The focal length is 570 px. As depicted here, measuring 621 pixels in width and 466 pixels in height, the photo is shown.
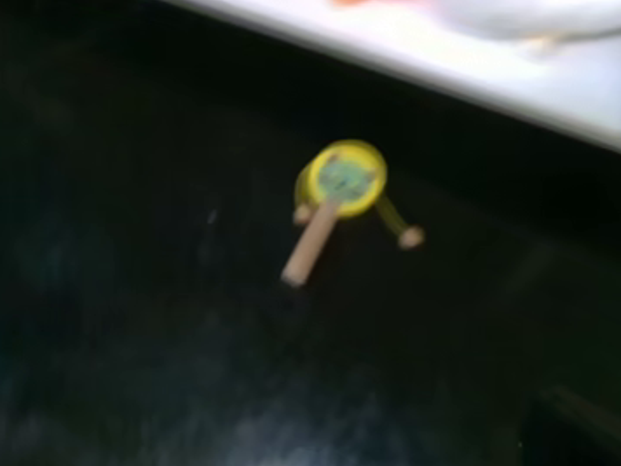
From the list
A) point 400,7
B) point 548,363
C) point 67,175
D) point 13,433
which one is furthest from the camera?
point 67,175

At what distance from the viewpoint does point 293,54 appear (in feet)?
1.40

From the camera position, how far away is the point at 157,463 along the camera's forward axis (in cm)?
35.9

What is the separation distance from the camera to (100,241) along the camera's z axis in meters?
0.41

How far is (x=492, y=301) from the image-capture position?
36.2cm

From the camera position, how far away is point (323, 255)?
1.256 feet

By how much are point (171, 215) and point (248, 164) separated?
0.07 meters

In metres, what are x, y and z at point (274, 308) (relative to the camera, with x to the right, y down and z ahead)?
(-0.024, 0.049, 0.377)

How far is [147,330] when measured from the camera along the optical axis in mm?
384

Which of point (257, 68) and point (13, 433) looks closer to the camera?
point (13, 433)

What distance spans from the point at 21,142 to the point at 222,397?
26.2 cm

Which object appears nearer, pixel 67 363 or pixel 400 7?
pixel 400 7

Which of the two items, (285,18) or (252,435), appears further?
(252,435)

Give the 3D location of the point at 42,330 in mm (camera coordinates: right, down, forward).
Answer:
(-190, 69, 392)

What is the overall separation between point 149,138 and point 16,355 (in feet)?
0.60

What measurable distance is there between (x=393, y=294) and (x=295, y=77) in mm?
174

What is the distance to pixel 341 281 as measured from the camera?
1.237 feet

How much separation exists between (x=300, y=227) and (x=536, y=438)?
0.973ft

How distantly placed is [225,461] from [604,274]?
0.26 m

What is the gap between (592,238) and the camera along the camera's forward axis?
1.194 feet

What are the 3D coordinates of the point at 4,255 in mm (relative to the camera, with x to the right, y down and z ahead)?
(-231, 17, 413)

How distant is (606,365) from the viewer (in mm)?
345

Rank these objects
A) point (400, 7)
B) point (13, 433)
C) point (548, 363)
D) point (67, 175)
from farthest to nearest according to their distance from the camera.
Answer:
point (67, 175)
point (13, 433)
point (548, 363)
point (400, 7)
